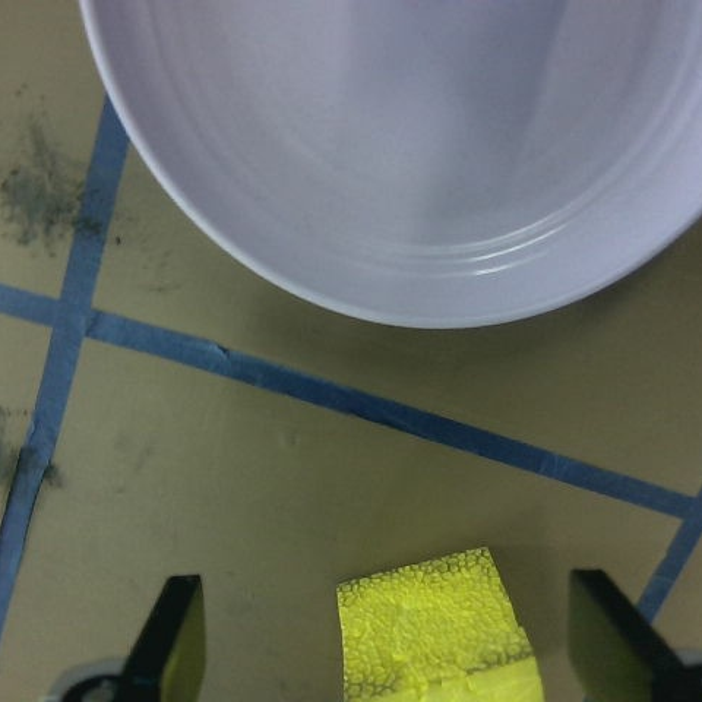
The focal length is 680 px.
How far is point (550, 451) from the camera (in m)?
0.247
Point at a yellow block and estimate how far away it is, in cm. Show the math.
Location: (430, 629)
Edge pixels: (343, 635), (518, 624)
Size in the image = sqrt((518 - 343)^2 + (635 - 624)^2) = 175 px
Real size ≈ 5.9 cm
Depth = focal length * real size / size in the image = 680 * 5.9 / 175 = 22.9 cm
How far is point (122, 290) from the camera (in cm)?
22.3
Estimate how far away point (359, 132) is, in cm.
20.9
